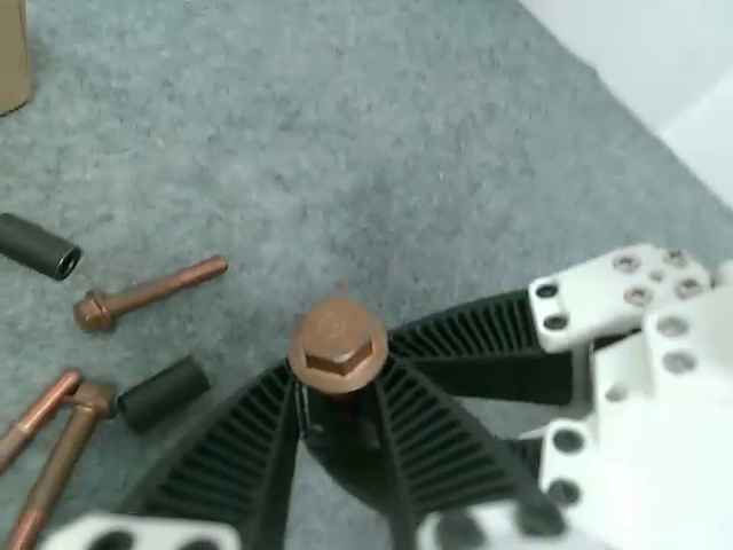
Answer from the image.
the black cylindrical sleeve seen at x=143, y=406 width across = 18 millimeters
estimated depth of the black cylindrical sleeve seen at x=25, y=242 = 230 millimeters
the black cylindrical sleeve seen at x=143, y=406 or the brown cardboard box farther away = the brown cardboard box
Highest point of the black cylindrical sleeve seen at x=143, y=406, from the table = 17 millimeters
